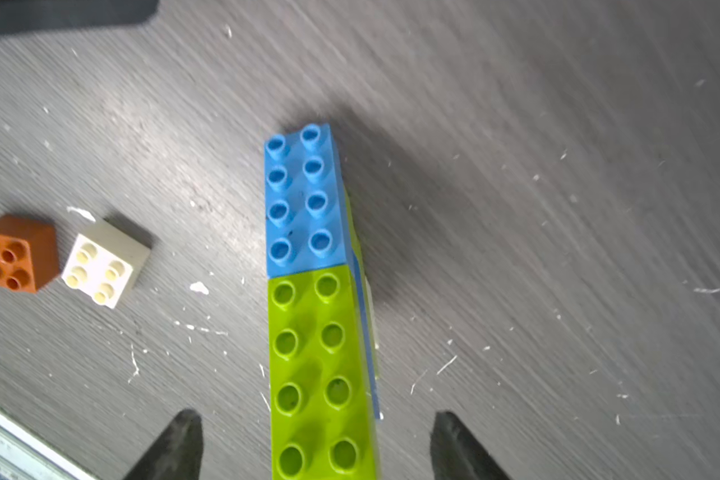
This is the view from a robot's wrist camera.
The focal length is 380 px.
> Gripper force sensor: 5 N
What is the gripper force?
The gripper force reads 5 N.
> Edge to edge, how wide is the blue brick seen at (304, 197)? [cm] Digits only.
3.1
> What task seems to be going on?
The robot seems to be stacking or taking apart toy building bricks.
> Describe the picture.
Colourful toy building bricks, some of them stacked together, sit on a scuffed dark grey surface with two dark gripper tips at the bottom edge.
> Looking at this photo, is the thing seen at (319, 382) or the blue brick seen at (304, 197) farther from where the picture was taken?
blue brick
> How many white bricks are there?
Just one.
